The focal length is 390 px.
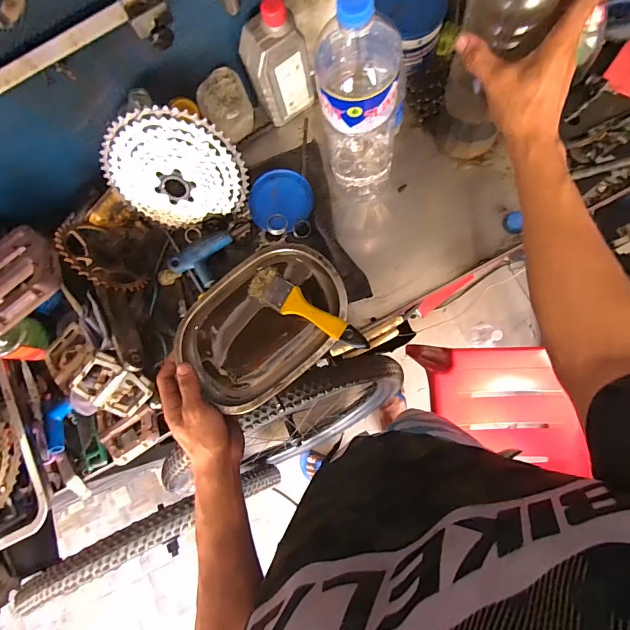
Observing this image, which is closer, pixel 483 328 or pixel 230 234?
pixel 230 234

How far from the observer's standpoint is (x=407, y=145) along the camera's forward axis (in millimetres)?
615

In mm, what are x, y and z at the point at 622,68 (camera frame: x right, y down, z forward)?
(406, -326, 510)

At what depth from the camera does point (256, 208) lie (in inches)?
24.35

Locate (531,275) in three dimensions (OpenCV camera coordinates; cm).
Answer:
(22.8, -4.2, 40.7)

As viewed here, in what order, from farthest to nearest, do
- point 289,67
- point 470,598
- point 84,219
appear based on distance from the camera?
point 84,219 → point 289,67 → point 470,598

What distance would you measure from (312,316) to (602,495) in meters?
0.290

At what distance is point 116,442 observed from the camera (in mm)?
593

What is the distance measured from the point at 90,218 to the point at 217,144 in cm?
23.3

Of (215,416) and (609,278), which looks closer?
(609,278)

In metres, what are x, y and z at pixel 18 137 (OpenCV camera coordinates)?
(-0.388, -0.233, 0.506)

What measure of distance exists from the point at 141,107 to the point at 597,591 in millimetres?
612

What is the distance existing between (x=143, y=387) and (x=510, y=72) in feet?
1.966

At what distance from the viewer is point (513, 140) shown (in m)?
0.404

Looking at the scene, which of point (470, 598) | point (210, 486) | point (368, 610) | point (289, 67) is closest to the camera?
point (470, 598)

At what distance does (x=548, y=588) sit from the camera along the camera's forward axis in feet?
0.587

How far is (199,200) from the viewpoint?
578mm

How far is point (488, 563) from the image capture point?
208 mm

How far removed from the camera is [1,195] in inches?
22.64

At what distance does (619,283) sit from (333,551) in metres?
0.347

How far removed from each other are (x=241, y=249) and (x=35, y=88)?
315 mm

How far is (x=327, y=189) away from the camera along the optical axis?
62.1 cm
